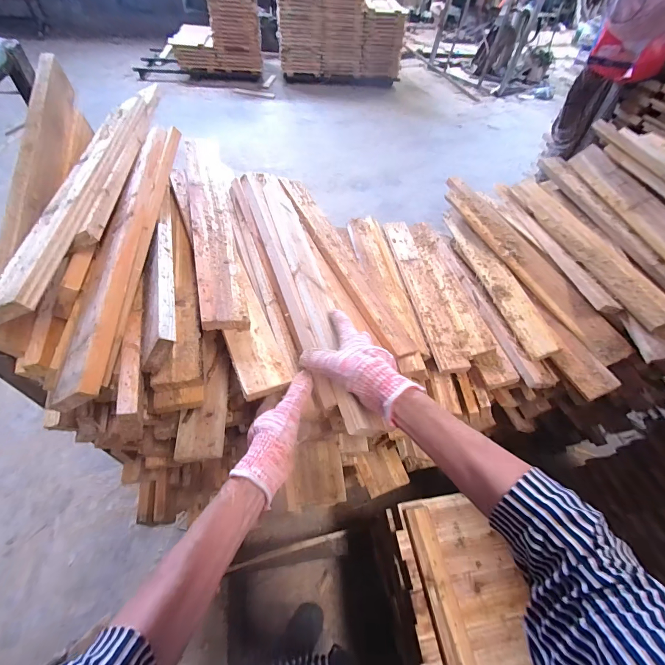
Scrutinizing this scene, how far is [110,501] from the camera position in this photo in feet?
4.06

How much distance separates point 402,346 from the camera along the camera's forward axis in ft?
1.89

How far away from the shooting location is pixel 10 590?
3.527ft

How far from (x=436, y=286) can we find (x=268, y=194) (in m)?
0.45

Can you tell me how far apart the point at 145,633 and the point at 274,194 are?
2.122 feet

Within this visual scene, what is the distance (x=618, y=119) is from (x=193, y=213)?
2163 mm

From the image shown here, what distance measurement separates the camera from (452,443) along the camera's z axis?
32.3 cm

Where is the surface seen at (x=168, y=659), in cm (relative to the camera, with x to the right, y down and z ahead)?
(-13.5, 27.0, 27.5)

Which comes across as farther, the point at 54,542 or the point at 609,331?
the point at 54,542

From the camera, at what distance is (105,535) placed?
3.898 ft

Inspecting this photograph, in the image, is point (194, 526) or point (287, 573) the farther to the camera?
point (287, 573)

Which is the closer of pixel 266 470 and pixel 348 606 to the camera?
pixel 266 470

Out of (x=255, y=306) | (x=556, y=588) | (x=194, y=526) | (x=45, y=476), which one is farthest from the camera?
(x=45, y=476)

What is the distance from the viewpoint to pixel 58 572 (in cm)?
111.9

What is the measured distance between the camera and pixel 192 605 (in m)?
0.30

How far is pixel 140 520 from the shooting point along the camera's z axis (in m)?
0.62

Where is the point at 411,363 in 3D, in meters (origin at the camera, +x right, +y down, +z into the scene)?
(0.155, 0.060, 0.652)

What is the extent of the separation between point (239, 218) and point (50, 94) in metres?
0.33

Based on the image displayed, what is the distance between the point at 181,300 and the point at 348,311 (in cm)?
26.5

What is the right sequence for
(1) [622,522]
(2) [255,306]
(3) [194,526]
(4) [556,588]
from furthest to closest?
(1) [622,522] → (2) [255,306] → (3) [194,526] → (4) [556,588]

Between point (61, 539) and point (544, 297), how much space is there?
5.540 feet

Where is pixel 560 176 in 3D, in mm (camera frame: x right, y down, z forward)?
(592, -406, 865)

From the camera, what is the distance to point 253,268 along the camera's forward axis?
0.56 metres
